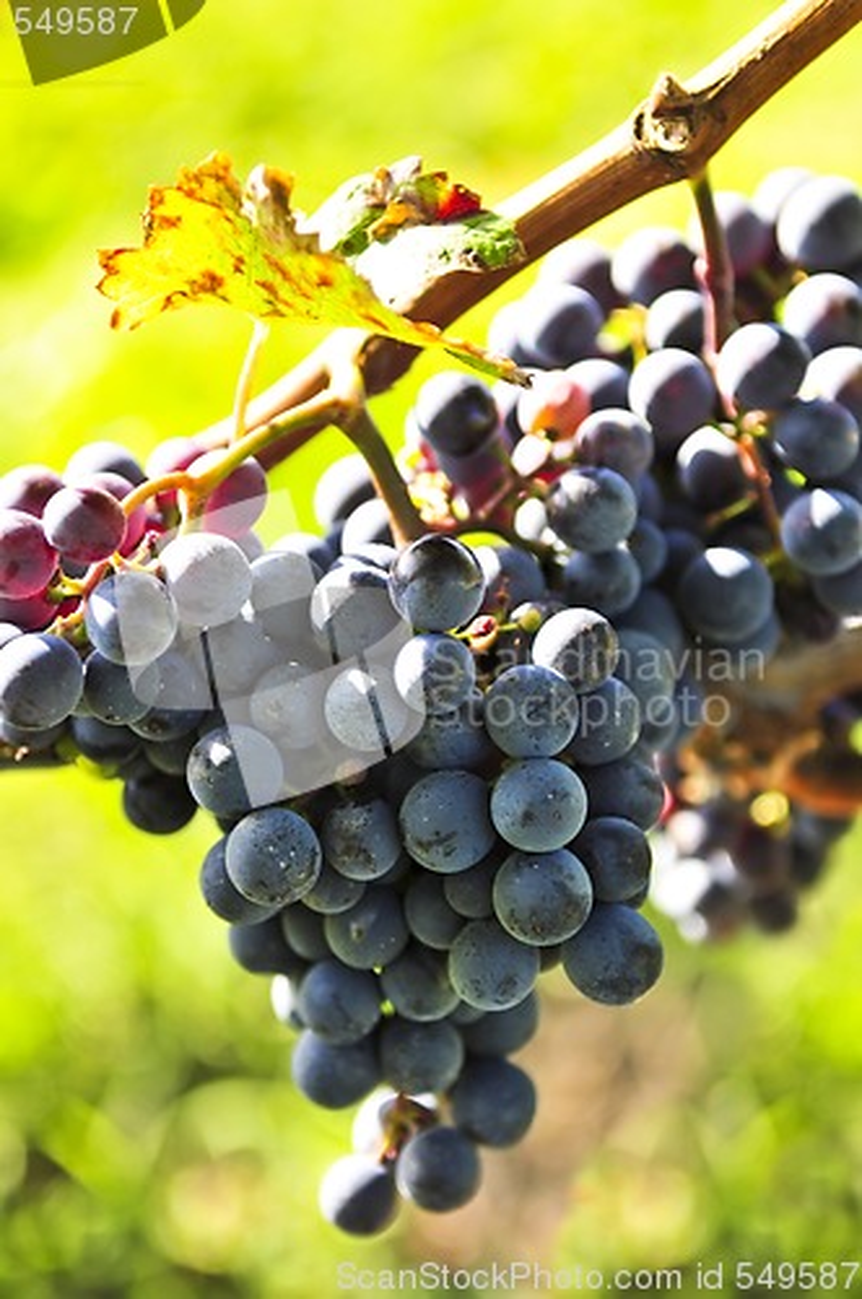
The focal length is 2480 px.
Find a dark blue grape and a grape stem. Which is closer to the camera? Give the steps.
Dark blue grape: at (541, 897), depth ≈ 31.9 cm
Grape stem: at (715, 268), depth ≈ 37.2 cm
Comparison: 31.9 < 37.2
Closer to the camera: dark blue grape
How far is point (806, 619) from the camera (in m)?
0.393
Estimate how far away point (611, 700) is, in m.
0.332
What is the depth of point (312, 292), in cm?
31.7
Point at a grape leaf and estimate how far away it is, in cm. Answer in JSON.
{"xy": [266, 263], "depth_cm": 31.7}
